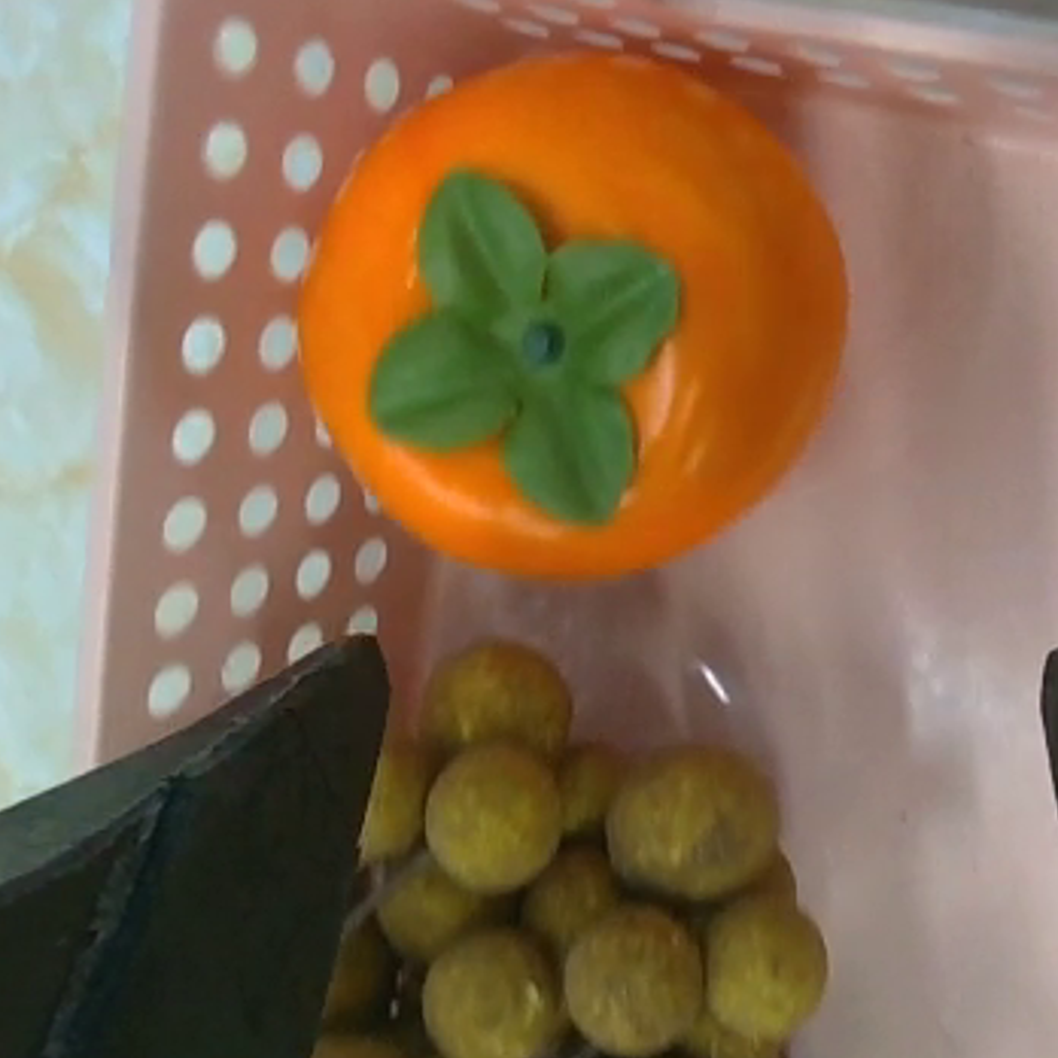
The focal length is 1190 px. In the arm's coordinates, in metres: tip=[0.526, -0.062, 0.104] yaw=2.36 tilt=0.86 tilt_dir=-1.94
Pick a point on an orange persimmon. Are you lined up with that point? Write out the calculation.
Orange persimmon: at (570, 314)
Spot straight below the gripper: (892, 587)
Error right in the image ≈ -0.028 m
Error up in the image ≈ 0.047 m
Image right, in the arm's axes = (cos(yaw), sin(yaw)) = (cos(2.36), sin(2.36)) = (-0.710, 0.704)
Image up, in the arm's axes = (-sin(yaw), cos(yaw)) = (-0.704, -0.710)
Move = error right × image right + error up × image up = -0.028 × (-0.710, 0.704) + 0.047 × (-0.704, -0.710) = (-0.013, -0.053) m
New position = tip + move = (0.526, -0.062) + (-0.013, -0.053) = (0.513, -0.115) m
Length of the move = √((-0.013)² + (-0.053)²) = 0.055 m
Lined up (within 0.02 m)? 0.055 ≥ 0.02, so no
